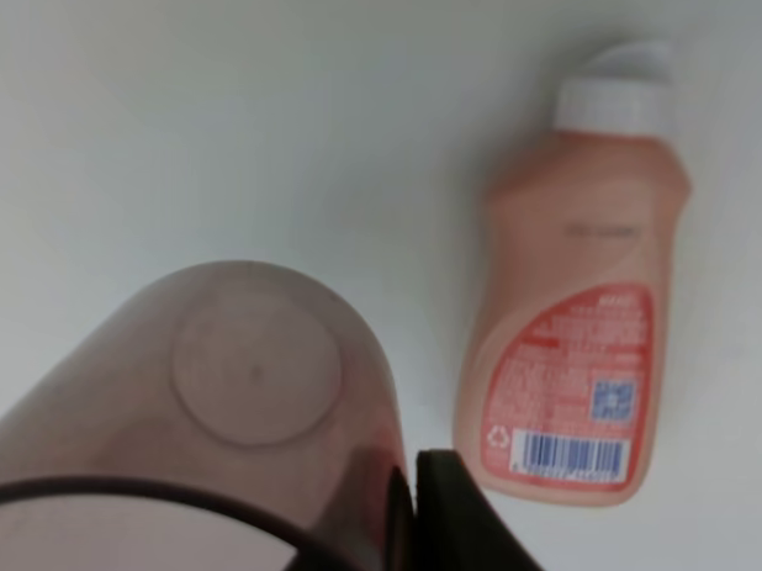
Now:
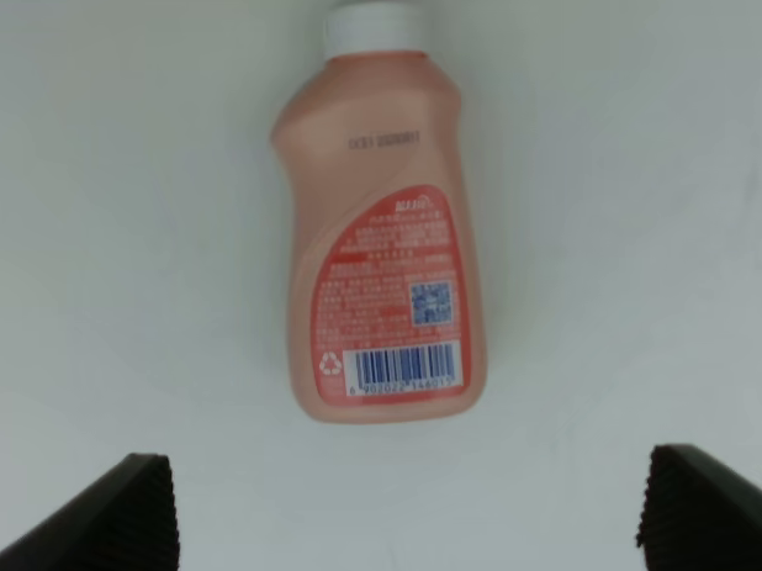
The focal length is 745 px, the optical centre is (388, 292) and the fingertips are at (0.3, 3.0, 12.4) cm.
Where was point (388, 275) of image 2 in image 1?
[575, 366]
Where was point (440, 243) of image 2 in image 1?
[635, 343]
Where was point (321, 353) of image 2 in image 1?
[491, 425]
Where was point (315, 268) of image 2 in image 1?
[502, 343]
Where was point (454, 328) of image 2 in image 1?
[628, 428]
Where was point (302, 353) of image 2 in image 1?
[472, 419]
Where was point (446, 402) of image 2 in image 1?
[603, 495]
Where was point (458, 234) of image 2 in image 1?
[654, 336]
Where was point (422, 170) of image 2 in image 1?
[634, 268]
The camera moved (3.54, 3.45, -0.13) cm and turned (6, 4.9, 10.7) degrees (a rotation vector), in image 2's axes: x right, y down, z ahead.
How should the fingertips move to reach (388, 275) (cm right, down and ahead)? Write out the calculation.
Match in image 1: (575, 366)
Lens distortion: small
With the camera's turn undone = (575, 366) rotated by (-6, -4.9, -10.7) degrees = (528, 413)
Parallax in x = 528 - 388 = 140 px
Pixels from centre = 528 - 388 = 140 px
Depth = (focal length × move right - pixels from centre × move ahead) / parallax = (745 × 3.54 - 140 × (-0.13)) / 140 = (2637.3 - (-18.2)) / 140 = 2655.5 / 140 = 19.0 cm
Right of the camera = (x - centre x) × depth / focal length = (388 - 388) × 19.0 / 745 = 0.0 cm
Down from the camera = (y - centre y) × depth / focal length = (275 - 292) × 19.0 / 745 = -0.4 cm
Offset = (right, down, depth) - fingertips = (0.0, -0.4, 19.0) - (0.3, 3.0, 12.4) = (-0.3, -3.4, 6.6) cm
Would closing now pinch that exact spot? no
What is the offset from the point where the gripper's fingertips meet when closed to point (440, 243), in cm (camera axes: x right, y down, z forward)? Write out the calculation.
Match in image 1: (635, 343)
Lens distortion: small
With the camera's turn undone = (635, 343) rotated by (-6, -4.9, -10.7) degrees = (581, 379)
Parallax in x = 581 - 440 = 141 px
Pixels from centre = 581 - 388 = 193 px
Depth = (focal length × move right - pixels from centre × move ahead) / parallax = (745 × 3.54 - 193 × (-0.13)) / 141 = (2637.3 - (-25.09)) / 141 = 2662.39 / 141 = 18.9 cm
Right of the camera = (x - centre x) × depth / focal length = (440 - 388) × 18.9 / 745 = 1.3 cm
Down from the camera = (y - centre y) × depth / focal length = (243 - 292) × 18.9 / 745 = -1.2 cm
Offset = (right, down, depth) - fingertips = (1.3, -1.2, 18.9) - (0.3, 3.0, 12.4) = (1.0, -4.2, 6.5) cm
Would closing now pinch that exact spot? no
